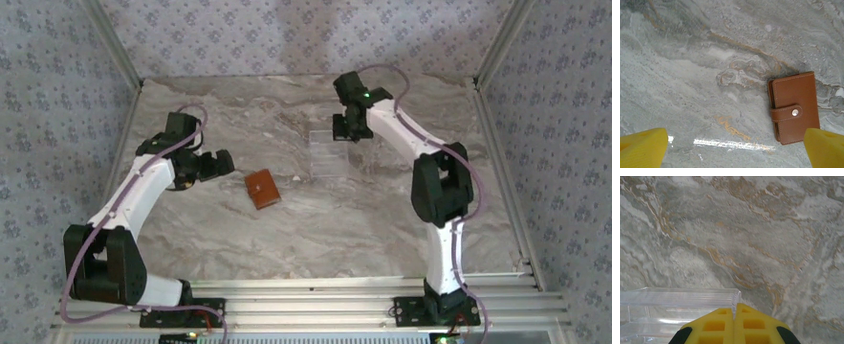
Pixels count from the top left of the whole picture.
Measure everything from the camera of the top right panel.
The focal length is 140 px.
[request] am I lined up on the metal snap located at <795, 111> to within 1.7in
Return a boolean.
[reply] False
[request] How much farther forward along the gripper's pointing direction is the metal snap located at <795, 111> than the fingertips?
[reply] 9.6cm.
